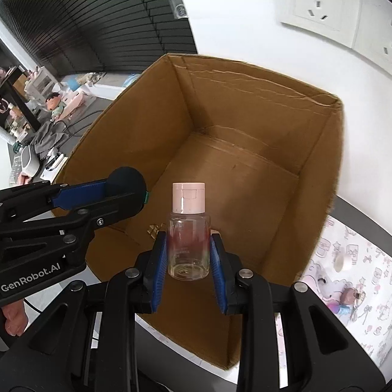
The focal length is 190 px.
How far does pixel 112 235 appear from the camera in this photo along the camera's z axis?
0.293 m

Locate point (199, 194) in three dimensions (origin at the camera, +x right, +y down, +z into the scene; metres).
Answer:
(0.002, -0.001, 0.113)

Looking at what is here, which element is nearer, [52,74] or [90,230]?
[90,230]

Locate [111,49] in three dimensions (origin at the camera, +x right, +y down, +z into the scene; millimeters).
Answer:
(-236, -418, 369)

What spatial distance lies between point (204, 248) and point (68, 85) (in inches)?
37.92

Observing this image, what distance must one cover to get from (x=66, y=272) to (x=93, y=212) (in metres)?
0.048

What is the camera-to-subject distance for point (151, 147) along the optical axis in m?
0.333

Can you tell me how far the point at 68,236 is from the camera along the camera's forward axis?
72 millimetres

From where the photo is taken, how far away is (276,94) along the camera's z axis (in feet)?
0.713

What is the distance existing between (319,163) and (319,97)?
0.278 feet

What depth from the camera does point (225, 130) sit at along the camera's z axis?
375 millimetres

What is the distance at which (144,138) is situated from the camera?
1.009ft

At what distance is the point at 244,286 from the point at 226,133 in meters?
0.356

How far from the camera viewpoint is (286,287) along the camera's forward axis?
2.76 inches

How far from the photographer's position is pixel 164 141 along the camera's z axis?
359 mm

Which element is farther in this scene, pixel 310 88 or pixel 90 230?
pixel 310 88

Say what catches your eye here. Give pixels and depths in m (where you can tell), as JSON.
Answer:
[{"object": "ball", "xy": [125, 182], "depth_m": 0.143}, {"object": "tape roll", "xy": [343, 261]}, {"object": "patterned mat", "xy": [382, 301]}, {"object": "small clear bottle", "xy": [189, 241]}]

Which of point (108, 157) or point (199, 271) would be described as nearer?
point (199, 271)
